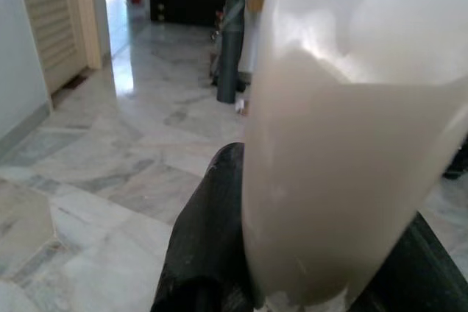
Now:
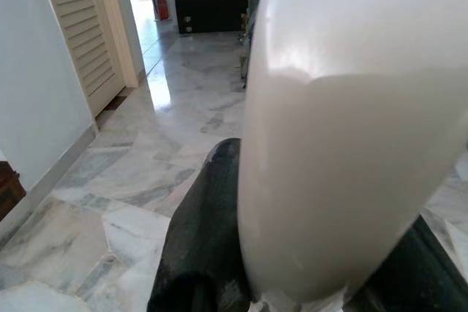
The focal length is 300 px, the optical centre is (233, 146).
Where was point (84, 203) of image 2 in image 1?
[31, 184]
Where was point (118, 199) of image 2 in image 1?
[70, 183]
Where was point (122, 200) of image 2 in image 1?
[74, 185]
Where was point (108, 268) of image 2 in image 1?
[52, 255]
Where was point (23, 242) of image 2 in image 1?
out of view
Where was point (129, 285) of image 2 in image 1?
[74, 273]
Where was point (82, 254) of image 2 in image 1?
[23, 238]
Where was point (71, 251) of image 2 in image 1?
[10, 234]
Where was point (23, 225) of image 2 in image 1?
out of view
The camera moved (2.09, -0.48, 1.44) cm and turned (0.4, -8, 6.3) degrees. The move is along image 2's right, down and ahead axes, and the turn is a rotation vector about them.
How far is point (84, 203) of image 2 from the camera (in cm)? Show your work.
Match in image 1: (31, 184)
Lens distortion: small
Corrected for the turn = (31, 184) rotated by (-0.4, 8, -6.3) degrees = (92, 201)
Shift in x = 92 − 84 = 8 px, too small to triangulate
Depth by eye ≈ 121.3 cm
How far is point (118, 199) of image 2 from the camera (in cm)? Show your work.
Match in image 1: (70, 183)
Lens distortion: small
Corrected for the turn = (70, 183) rotated by (-0.4, 8, -6.3) degrees = (125, 197)
Shift in x = 125 − 118 = 7 px, too small to triangulate
Depth by eye ≈ 121.6 cm
